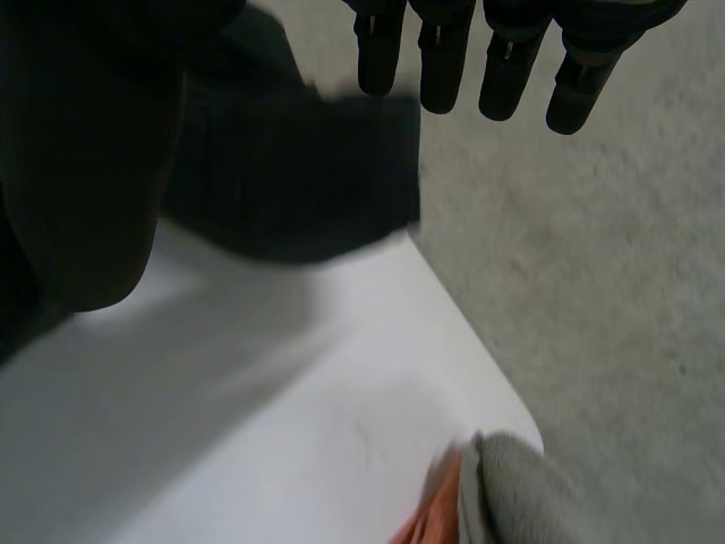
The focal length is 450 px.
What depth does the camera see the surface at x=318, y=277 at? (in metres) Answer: 0.417 metres
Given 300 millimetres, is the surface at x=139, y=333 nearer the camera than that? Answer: yep
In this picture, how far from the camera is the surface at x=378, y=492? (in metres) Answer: 0.316 metres
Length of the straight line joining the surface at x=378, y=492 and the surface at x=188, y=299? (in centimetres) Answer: 18.8 centimetres
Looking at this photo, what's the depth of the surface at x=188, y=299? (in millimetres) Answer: 281 millimetres
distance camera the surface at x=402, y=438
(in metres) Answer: 0.376 metres
